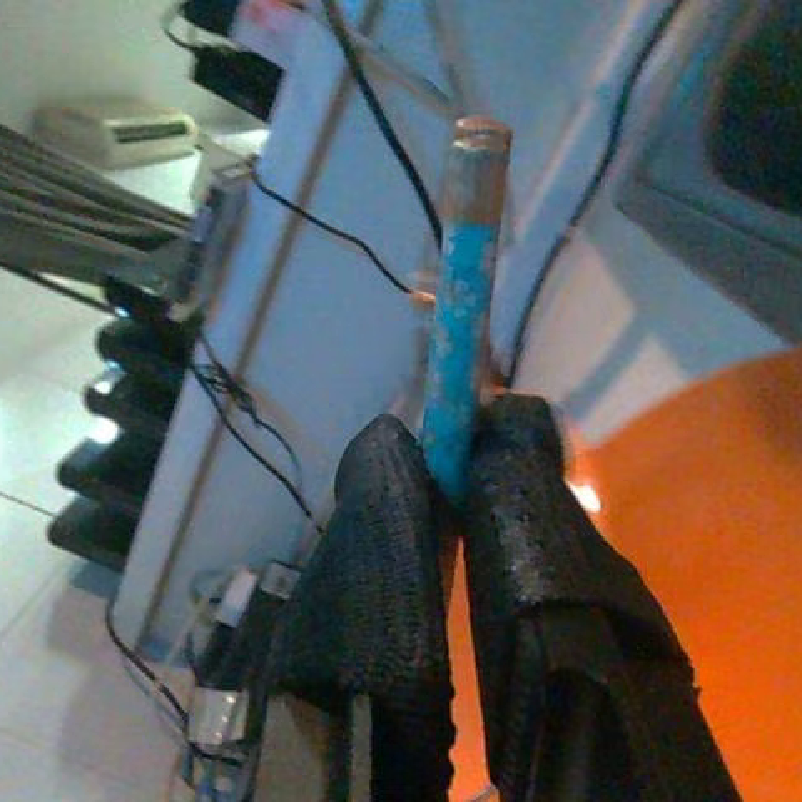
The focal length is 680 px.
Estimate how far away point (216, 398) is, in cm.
56.7
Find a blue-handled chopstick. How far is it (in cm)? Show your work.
Pixel: (451, 333)
Opposite edges: (442, 492), (483, 120)
Size in the image = sqrt((483 - 442)^2 + (492 - 120)^2) = 374 px
Physical size: about 4.8 cm
Depth = focal length * physical size / size in the image = 680 * 4.8 / 374 = 8.7 cm
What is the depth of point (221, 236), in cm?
48.7
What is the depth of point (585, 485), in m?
0.252
